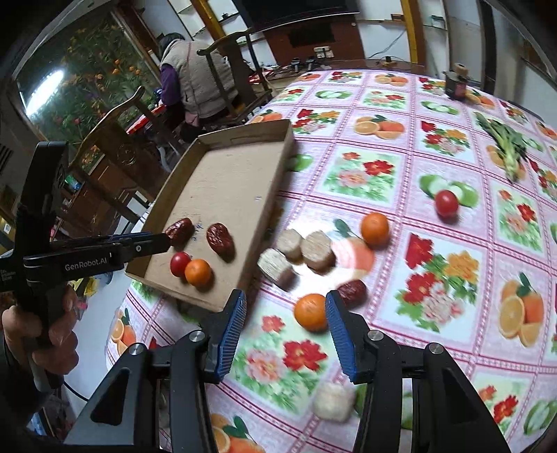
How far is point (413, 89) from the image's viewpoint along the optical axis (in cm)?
34.1

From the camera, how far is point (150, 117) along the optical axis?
2.109 feet

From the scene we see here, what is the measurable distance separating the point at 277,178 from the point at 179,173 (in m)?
0.210

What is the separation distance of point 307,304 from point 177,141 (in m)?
0.910

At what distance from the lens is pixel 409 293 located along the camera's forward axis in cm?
17.4

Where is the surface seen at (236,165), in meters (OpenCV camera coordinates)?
(-0.082, -0.127, 0.347)

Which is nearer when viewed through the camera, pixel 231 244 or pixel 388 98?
pixel 231 244

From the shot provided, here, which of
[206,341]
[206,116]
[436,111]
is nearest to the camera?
[206,341]

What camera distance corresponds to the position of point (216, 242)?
24.8 cm

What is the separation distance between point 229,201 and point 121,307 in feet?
0.867

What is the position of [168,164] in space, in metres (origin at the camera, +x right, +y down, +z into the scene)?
(-1.294, -0.843, 2.047)

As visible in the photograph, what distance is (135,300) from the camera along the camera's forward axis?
0.898 ft

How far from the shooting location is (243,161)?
0.347m

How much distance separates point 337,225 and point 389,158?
0.134 meters

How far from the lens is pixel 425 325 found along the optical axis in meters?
0.154

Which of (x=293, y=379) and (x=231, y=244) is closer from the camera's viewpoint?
(x=293, y=379)

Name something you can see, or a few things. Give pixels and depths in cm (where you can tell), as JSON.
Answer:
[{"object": "shallow cardboard tray", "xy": [279, 167], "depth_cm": 27.3}, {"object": "dark jar", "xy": [456, 84]}, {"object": "green vegetable", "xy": [505, 146]}, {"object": "red date", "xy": [352, 292], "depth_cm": 18.0}, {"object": "tomato", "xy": [446, 203], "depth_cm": 17.9}]

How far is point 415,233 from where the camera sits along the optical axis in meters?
0.200
